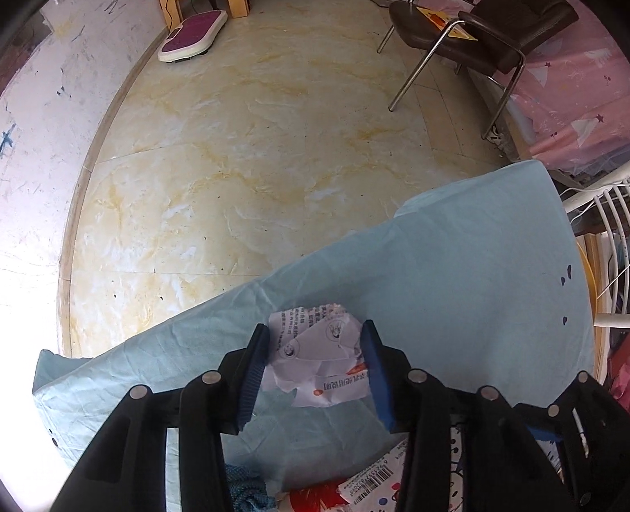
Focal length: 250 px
**What's the depth of the crumpled paper at <315, 356> in this frame?**
About 10.9 cm.

**Quick one: depth of pixel <206, 353>?**
Approximately 11.3 cm.

**Say the depth of pixel <165, 400>.**
6.4 cm from the camera.

**Can you tell how far pixel <489, 126> is from the camera?**
Pixel <489, 126> sits about 94.3 cm away.

**Please tell me the depth of pixel <400, 423> as seen from the camera.**
6.2 cm.

**What's the camera depth reading for pixel <357, 343>?**
Its depth is about 11.1 cm.

**Camera distance of pixel <411, 458>?**
Pixel <411, 458> sits about 4.4 cm away.

**I want to know how far pixel <245, 240> is from the camera.**
Somewhere near 86.6 cm.

